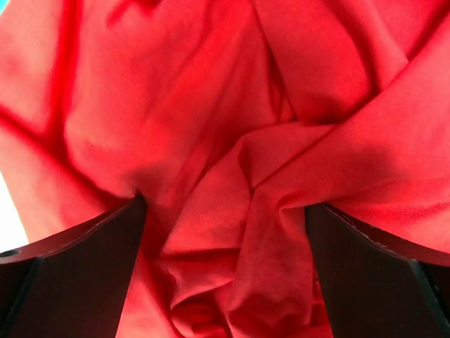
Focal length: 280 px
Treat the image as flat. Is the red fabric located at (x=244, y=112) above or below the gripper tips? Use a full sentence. The red fabric located at (x=244, y=112) appears above the gripper tips in the image.
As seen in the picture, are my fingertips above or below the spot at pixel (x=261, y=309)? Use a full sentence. In the picture, the fingertips are above the spot at pixel (x=261, y=309).
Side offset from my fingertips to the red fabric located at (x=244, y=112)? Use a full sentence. The side-to-side move that centers the gripper on the red fabric is 9 millimetres to the right.
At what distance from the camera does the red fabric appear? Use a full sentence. The depth of the red fabric is 109 millimetres.
